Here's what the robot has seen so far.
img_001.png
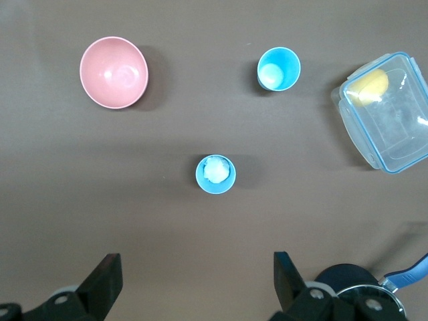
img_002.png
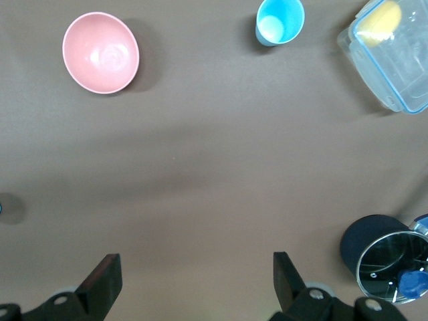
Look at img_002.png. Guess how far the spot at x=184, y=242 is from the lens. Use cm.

It's 60.2 cm away.

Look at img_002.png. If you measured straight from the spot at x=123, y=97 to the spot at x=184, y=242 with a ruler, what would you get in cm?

Somewhere around 34.8 cm.

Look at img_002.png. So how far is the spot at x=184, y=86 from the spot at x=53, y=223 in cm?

About 43.4 cm apart.

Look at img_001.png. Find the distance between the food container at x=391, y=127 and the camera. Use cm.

Looks like 48.6 cm.

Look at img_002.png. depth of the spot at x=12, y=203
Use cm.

Its depth is about 57.8 cm.

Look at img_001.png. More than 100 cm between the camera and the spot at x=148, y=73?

No.

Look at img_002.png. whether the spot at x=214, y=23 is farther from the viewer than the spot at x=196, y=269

No.

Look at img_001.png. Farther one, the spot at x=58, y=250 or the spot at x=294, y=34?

The spot at x=58, y=250.

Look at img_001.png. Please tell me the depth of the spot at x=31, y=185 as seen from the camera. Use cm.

Roughly 59.5 cm from the viewpoint.

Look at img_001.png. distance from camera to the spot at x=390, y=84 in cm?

It's roughly 47.7 cm from the lens.

